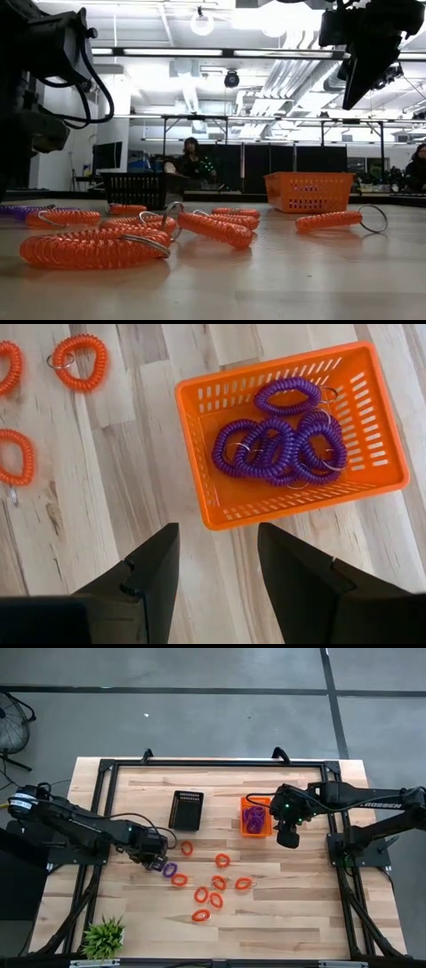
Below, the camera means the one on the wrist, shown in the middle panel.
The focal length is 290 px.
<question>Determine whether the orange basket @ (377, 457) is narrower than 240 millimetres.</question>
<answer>Yes.</answer>
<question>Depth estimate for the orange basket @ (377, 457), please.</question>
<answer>Its depth is about 227 millimetres.</answer>
